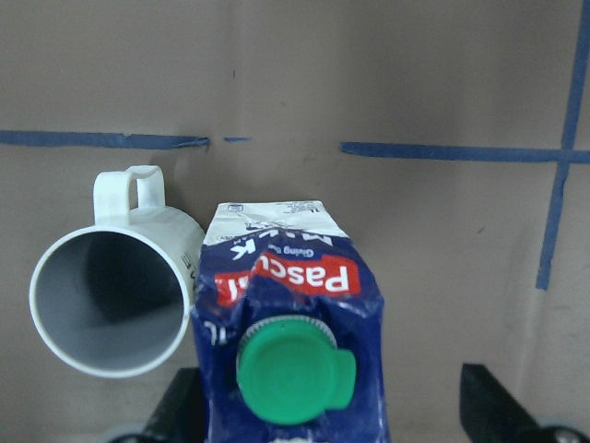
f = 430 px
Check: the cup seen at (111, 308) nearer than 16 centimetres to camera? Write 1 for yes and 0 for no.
0
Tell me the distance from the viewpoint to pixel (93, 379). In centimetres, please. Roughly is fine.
33
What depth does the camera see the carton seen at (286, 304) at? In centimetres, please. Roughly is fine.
13
